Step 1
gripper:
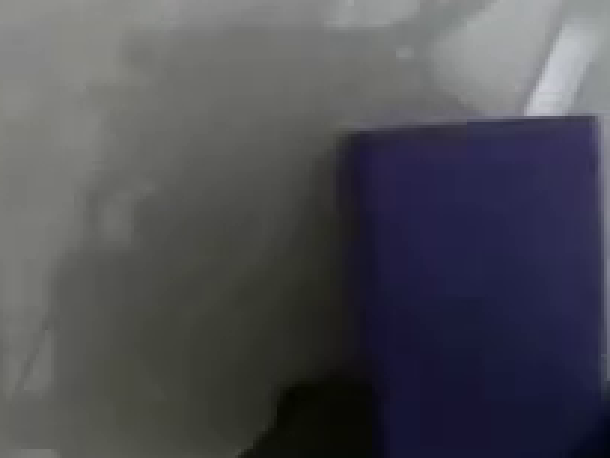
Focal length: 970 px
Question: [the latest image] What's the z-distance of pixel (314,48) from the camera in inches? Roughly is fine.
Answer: 4

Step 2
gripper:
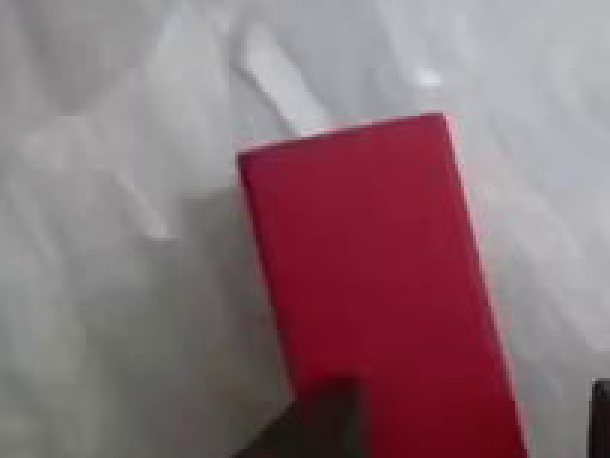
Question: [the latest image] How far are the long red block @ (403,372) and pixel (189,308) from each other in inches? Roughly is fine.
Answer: 1

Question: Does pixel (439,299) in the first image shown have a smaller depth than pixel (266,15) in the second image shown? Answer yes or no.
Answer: yes

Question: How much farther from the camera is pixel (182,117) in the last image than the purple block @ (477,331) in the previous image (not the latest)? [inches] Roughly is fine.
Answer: 1

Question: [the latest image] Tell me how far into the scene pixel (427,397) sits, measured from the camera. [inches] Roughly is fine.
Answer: 4

